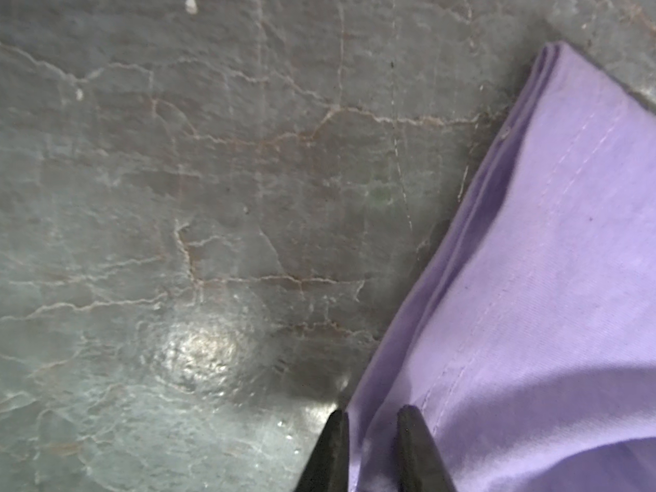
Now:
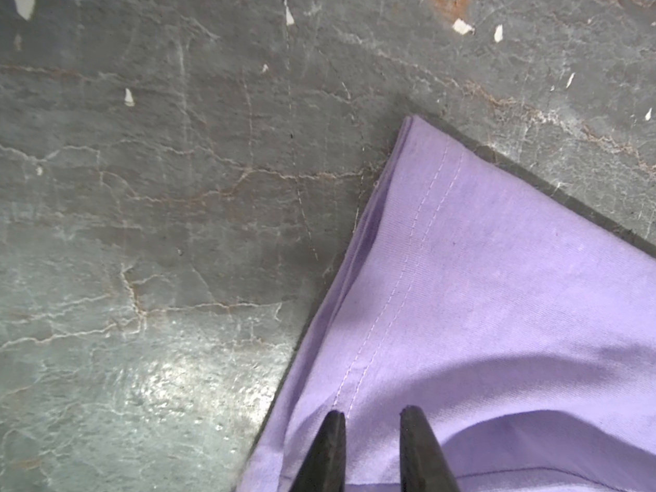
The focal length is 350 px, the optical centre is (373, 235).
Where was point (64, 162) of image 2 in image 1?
[109, 85]
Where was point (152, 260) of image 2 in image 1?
[213, 217]
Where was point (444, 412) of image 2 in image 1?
[560, 431]
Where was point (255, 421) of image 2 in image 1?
[323, 419]
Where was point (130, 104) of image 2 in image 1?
[192, 10]
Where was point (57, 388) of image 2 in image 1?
[98, 365]
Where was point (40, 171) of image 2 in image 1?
[80, 95]
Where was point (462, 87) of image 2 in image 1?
[617, 8]
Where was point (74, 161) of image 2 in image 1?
[121, 83]
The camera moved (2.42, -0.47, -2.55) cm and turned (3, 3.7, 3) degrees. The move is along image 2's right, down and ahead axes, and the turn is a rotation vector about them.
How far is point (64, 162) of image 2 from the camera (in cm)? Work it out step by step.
Same point in image 1: (109, 85)
Lens distortion: small, but non-square pixels can throw off triangulation
Estimated depth ≈ 10.4 cm
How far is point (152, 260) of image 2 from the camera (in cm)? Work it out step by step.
Same point in image 1: (213, 217)
Lens distortion: small
Without the rotation = (213, 217) rotated by (-3, -3.7, -3) degrees = (185, 244)
Disparity in x = 185 − 152 = 33 px
Pixels from centre = 185 − 373 = -188 px
Depth = (focal length × move right − pixels from centre × move ahead) / disparity = (350 × 2.42 − (-188) × (-2.55)) / 33 = (847 − 479.4) / 33 = 367.6 / 33 = 11.1 cm
